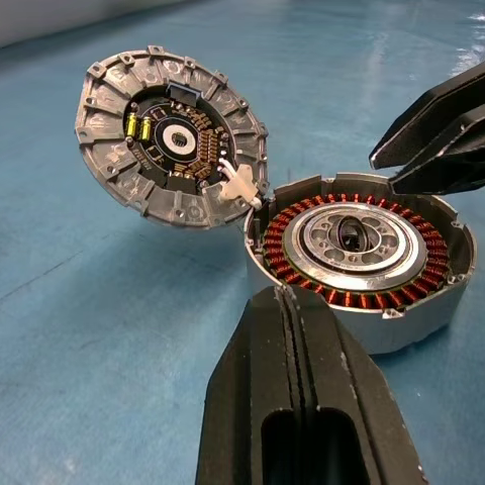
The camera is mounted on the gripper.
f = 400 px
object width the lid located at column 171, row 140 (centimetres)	9
